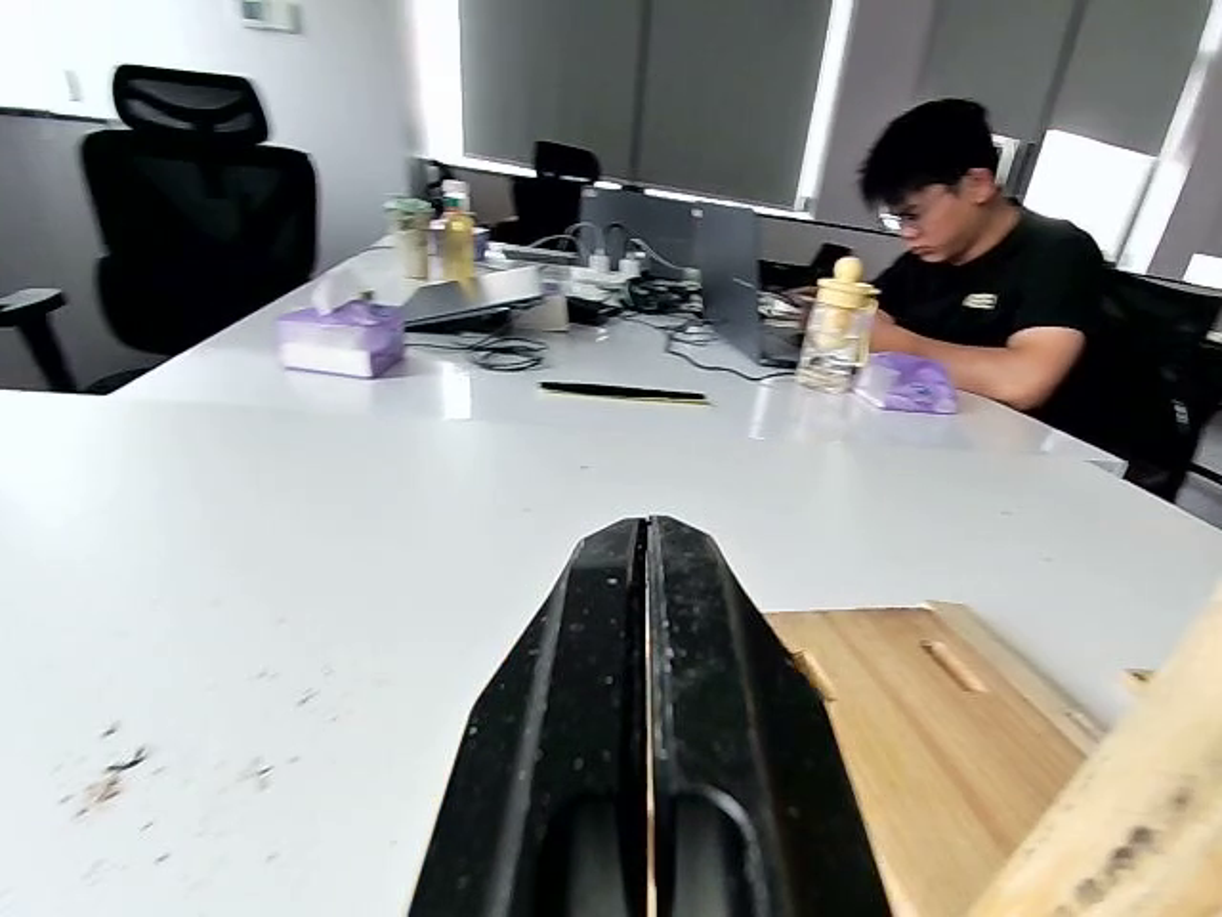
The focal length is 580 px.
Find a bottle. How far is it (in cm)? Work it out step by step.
Pixel: (833, 358)
Endpoints: (810, 318), (870, 331)
Size in the image = √((870 - 810)² + (331 - 318)²) = 61 px
Actual size ≈ 8.7 cm
Depth = focal length × actual size / size in the image = 580 × 8.7 / 61 = 82.7 cm
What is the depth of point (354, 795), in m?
0.229
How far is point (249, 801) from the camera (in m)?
0.221
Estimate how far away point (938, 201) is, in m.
1.030
